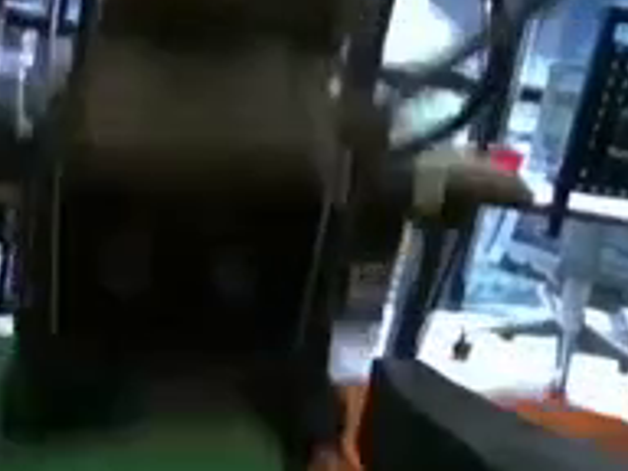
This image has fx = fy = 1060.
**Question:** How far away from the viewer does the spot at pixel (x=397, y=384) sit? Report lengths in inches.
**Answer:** 4.1 in

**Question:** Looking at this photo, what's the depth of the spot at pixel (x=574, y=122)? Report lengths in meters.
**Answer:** 2.331 m

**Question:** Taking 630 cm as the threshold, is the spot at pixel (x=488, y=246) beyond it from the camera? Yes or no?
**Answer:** No

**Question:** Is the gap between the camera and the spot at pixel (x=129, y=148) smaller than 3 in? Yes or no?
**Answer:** No

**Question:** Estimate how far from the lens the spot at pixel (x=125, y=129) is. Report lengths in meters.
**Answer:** 0.161 m

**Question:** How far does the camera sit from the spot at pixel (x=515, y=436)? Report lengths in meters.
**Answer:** 0.092 m

